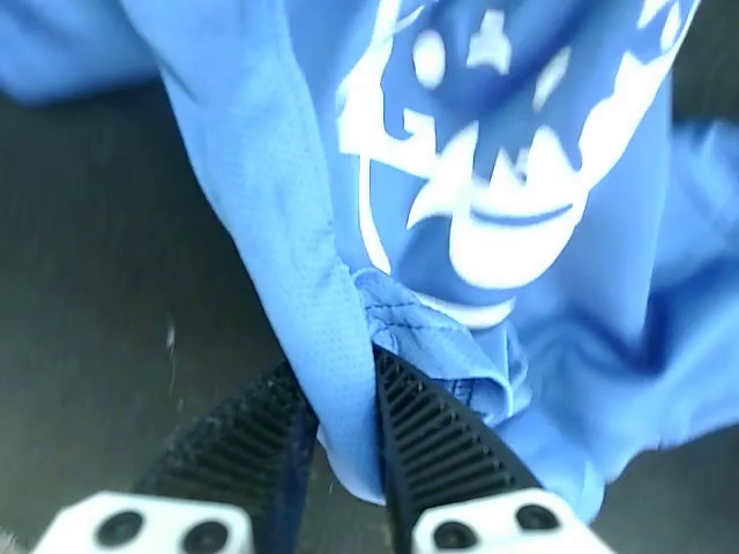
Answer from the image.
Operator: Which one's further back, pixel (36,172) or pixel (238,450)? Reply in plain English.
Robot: Of pixel (36,172) and pixel (238,450), the camera is farther from pixel (36,172).
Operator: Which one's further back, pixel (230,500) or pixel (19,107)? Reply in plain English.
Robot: Of pixel (230,500) and pixel (19,107), the camera is farther from pixel (19,107).
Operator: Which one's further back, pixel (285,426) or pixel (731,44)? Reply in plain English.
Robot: Of pixel (285,426) and pixel (731,44), the camera is farther from pixel (731,44).
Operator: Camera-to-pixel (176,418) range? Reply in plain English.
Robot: Pixel (176,418) lies at roughly 237 mm from the camera.
